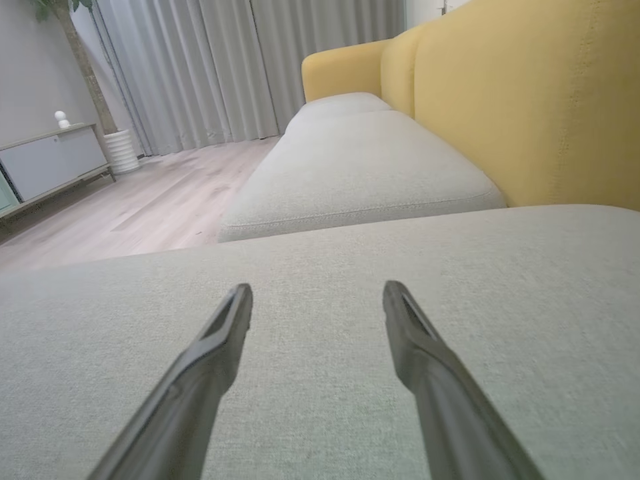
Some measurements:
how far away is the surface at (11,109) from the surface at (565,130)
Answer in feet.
10.5ft
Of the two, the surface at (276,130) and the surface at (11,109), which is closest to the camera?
the surface at (11,109)
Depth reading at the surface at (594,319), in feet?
0.8ft
